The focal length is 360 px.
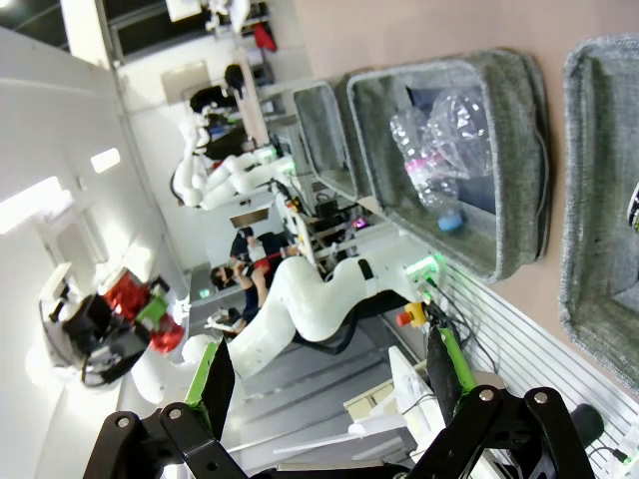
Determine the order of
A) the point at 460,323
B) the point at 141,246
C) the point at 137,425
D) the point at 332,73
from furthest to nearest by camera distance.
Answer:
the point at 141,246 → the point at 460,323 → the point at 332,73 → the point at 137,425

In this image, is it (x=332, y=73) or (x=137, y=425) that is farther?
(x=332, y=73)

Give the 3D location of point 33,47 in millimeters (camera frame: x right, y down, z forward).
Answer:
(-2847, -2013, 2428)

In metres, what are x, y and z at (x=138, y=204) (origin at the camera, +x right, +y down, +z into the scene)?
(-2.725, -0.666, 5.106)

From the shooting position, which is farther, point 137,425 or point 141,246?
point 141,246

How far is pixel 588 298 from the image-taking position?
0.812 feet

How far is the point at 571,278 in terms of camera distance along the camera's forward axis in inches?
9.16

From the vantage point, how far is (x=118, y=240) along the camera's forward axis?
150.57 inches

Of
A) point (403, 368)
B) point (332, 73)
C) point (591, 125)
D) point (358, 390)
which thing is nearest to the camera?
point (591, 125)

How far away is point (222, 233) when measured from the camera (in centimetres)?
512.8

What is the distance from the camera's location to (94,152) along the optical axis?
3.815 metres

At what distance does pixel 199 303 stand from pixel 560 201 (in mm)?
5739

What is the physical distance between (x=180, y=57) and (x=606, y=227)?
662.8cm

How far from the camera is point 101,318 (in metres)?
0.432

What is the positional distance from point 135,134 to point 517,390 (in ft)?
21.625

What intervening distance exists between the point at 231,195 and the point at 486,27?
2308mm

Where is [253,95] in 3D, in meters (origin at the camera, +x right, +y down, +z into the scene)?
(-0.366, -0.875, 1.957)

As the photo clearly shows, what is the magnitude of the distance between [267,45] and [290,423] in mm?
4879

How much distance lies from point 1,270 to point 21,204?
0.646 meters

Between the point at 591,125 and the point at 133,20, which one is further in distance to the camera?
the point at 133,20

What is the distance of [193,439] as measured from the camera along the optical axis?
0.093m

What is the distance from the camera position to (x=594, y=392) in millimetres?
458

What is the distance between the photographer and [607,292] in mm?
248
